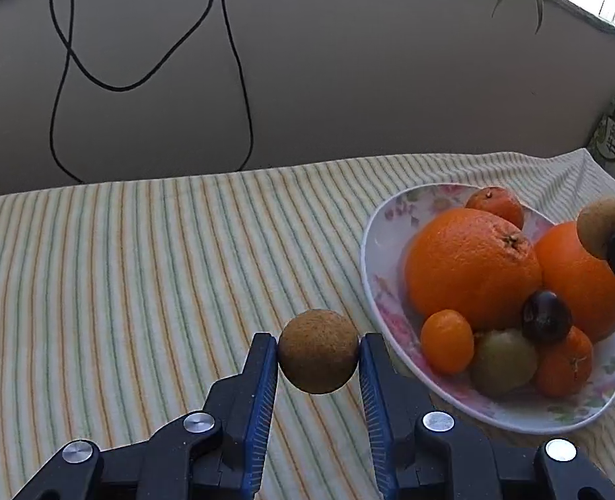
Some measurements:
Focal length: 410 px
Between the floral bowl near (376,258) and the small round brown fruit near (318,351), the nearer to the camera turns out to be the small round brown fruit.
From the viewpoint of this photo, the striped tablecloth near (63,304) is 18.6 cm away.
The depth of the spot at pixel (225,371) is 18.1 cm.
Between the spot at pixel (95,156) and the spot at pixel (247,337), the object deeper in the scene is the spot at pixel (95,156).
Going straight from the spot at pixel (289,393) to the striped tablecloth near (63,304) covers 12.7 cm.
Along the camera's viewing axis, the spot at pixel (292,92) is 45.9 cm out.
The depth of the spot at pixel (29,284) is 18.9 cm.
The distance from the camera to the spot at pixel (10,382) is 15.0 cm.
